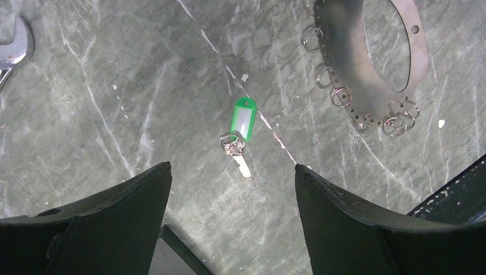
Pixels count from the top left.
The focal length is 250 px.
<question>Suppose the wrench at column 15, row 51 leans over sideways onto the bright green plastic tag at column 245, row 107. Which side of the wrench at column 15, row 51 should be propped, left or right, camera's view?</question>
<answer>Right</answer>
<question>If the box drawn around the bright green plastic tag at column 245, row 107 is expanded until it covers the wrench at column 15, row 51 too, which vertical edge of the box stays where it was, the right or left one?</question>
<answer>Right</answer>
